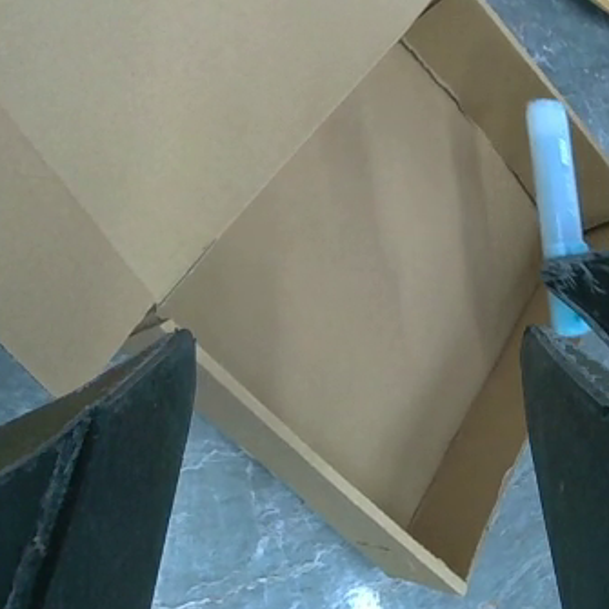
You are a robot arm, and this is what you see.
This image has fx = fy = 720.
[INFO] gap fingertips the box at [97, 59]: 14.8 centimeters
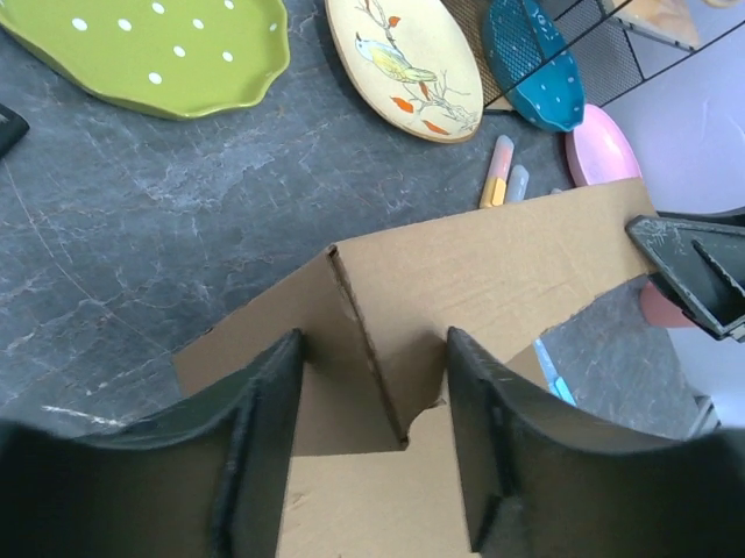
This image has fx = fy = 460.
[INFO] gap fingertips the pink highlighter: 37.3 centimeters
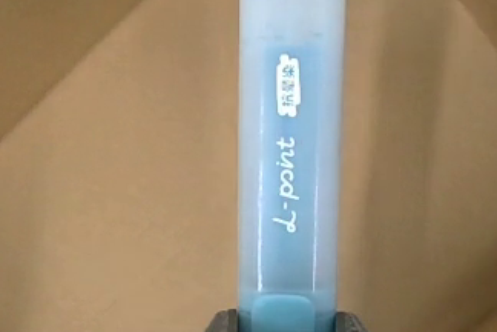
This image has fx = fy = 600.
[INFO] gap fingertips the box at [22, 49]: 14.3 centimeters
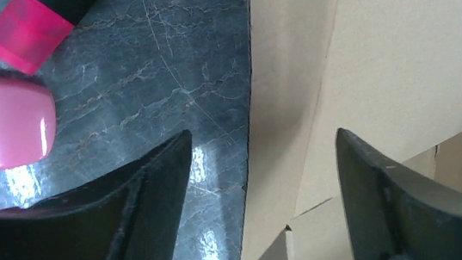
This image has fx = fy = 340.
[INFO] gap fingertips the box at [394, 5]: 8.8 centimeters
